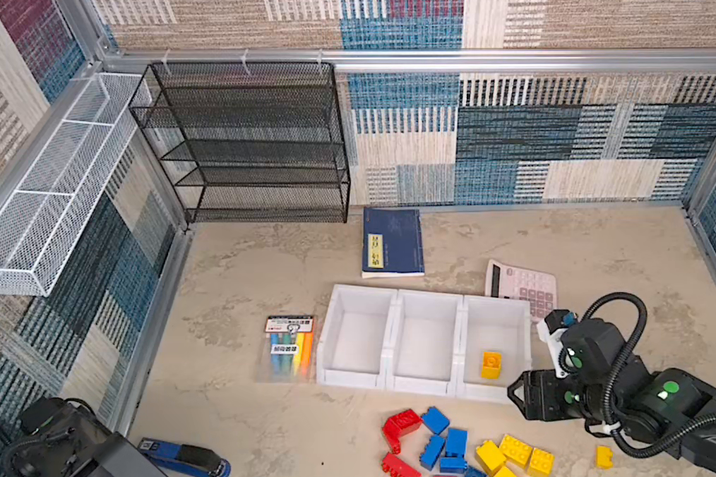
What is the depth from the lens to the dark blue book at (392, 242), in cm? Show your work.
True span ~ 12.7 cm
Edges: (363, 242), (422, 242)
Span in the image = 422 - 363 = 59 px
Focal length ~ 540 px
Distance from the camera = focal length * true span / span in the image = 540 * 12.7 / 59 = 116.2 cm
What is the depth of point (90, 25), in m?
0.888
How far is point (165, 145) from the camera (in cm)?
110.9
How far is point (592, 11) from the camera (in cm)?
91.4
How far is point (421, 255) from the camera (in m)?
1.136
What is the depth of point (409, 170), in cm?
118.5
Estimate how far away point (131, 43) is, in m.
0.940
